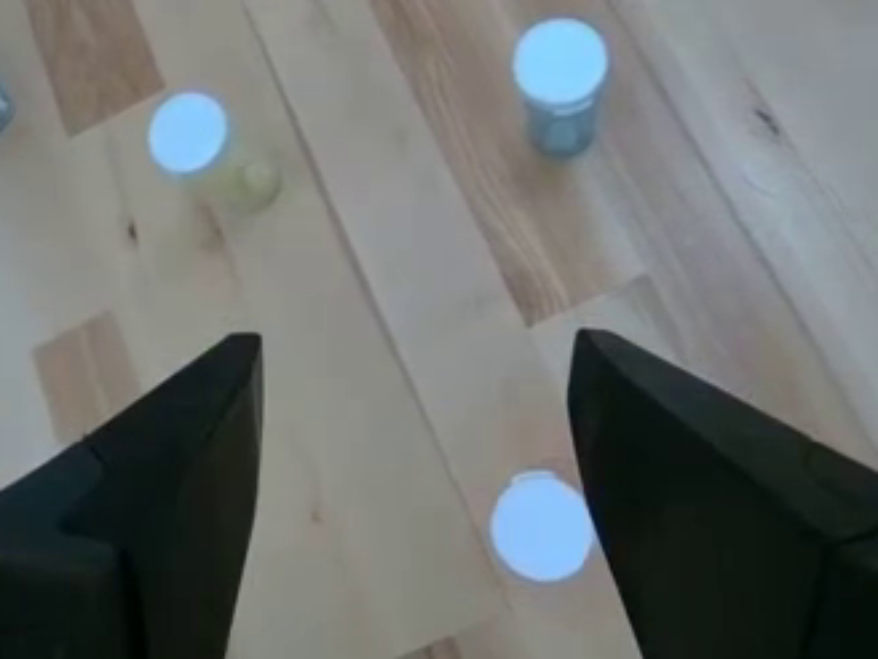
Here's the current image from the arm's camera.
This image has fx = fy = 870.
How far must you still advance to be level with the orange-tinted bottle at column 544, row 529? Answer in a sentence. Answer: Ignoring sideways offset, the orange-tinted bottle at column 544, row 529 is ahead of the fingertips along the gripper's pointing direction by 88 millimeters.
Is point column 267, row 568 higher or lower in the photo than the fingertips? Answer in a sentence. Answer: Point column 267, row 568 is lower in the photo.
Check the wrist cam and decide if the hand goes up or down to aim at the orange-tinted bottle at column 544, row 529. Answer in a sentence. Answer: Judging by the wrist camera, the tool tip reaches alignment with the orange-tinted bottle at column 544, row 529 by moving down.
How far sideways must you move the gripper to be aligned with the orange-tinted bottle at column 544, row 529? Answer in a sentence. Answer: To line the gripper up with the orange-tinted bottle at column 544, row 529, it needs to move 43 millimeters right.
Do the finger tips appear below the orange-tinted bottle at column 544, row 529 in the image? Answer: No.
